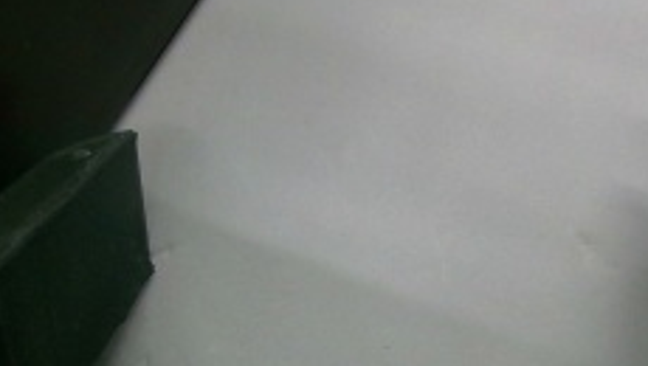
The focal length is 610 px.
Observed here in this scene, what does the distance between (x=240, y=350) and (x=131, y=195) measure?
1.68 inches

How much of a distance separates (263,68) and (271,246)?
0.143 feet

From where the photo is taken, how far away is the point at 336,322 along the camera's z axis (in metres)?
0.12

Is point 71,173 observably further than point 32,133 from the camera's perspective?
No

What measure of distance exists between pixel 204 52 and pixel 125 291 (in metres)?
0.07

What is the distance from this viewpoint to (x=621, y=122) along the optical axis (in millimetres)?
132

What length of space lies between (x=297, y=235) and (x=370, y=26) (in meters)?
0.06

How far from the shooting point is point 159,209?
0.445 ft

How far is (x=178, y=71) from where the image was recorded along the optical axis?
148mm

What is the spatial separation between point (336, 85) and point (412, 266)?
0.149 feet

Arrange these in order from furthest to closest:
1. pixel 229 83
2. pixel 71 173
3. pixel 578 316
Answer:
pixel 229 83
pixel 578 316
pixel 71 173

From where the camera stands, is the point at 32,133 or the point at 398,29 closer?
the point at 32,133

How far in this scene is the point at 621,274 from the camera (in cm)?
12.0

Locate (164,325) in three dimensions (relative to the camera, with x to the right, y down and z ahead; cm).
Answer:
(-3.1, 2.8, 12.6)

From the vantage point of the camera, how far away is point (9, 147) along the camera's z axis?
0.12 meters

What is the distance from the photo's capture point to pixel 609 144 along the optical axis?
13.0 cm

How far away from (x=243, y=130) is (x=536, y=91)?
2.66 inches

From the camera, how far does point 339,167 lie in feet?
0.44

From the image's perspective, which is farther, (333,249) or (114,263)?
(333,249)

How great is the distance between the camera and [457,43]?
143 millimetres

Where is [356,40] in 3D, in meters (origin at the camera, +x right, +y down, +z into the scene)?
(0.008, -0.035, 0.146)

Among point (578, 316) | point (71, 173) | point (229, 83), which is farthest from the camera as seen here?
point (229, 83)

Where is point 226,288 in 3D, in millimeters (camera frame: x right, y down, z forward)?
(-19, 21, 127)
